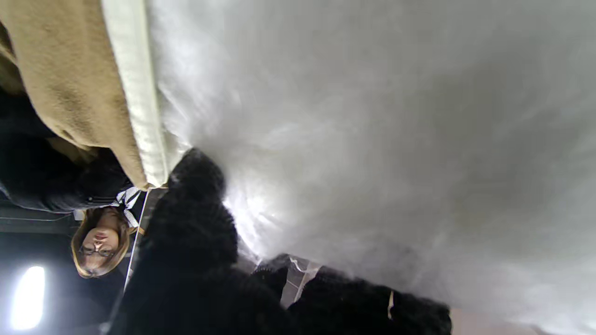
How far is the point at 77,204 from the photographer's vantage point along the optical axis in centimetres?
16.5

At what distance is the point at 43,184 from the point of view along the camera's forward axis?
0.16 metres

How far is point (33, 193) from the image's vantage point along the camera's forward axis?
0.524 feet

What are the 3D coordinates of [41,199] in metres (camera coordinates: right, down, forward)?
(-0.162, 0.014, 0.161)

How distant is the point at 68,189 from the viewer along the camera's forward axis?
0.16m

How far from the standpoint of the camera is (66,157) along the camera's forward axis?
0.554 ft

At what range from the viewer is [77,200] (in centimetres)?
16.2

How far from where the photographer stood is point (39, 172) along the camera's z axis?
16.1 cm

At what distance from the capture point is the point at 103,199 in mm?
167

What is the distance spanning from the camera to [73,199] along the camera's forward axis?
0.16 meters
